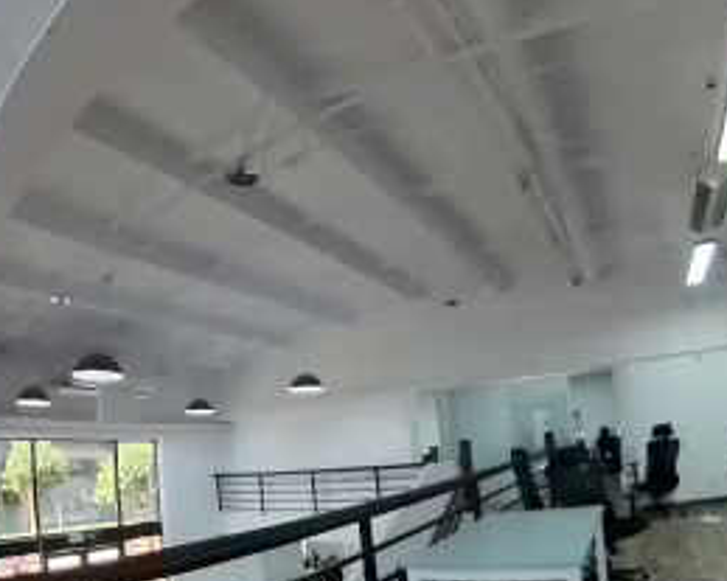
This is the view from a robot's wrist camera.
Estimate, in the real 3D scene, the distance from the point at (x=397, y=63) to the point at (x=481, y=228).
258.5 centimetres
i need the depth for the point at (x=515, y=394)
577.6 centimetres
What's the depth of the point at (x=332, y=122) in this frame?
338.2 centimetres
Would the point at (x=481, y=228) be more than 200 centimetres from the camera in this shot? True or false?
true
